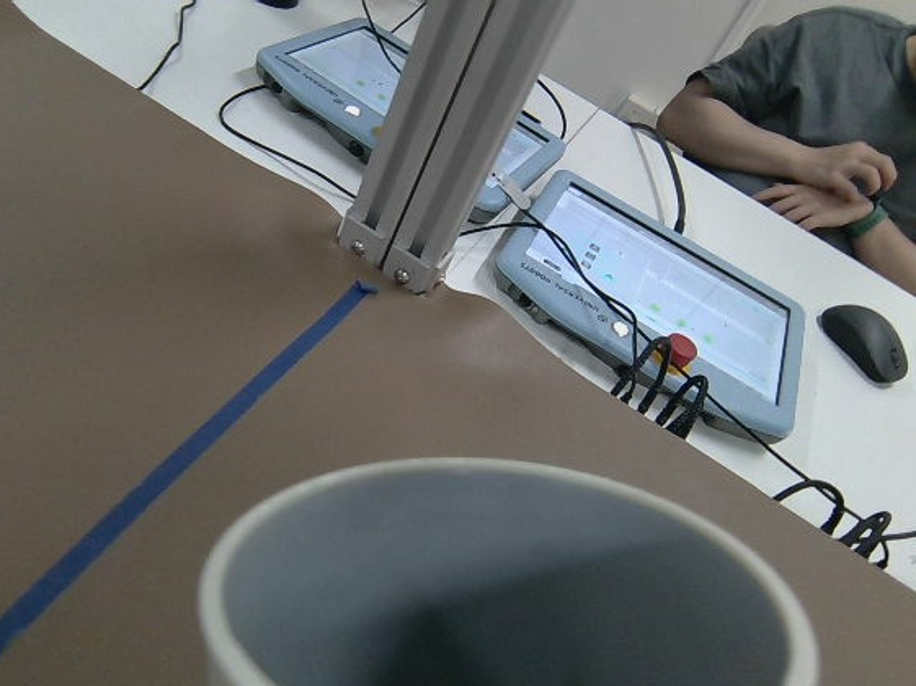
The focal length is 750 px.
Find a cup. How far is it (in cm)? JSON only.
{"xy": [446, 619], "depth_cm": 15.4}
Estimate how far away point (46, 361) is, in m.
0.349
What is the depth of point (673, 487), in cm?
43.8
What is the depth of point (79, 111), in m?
0.479
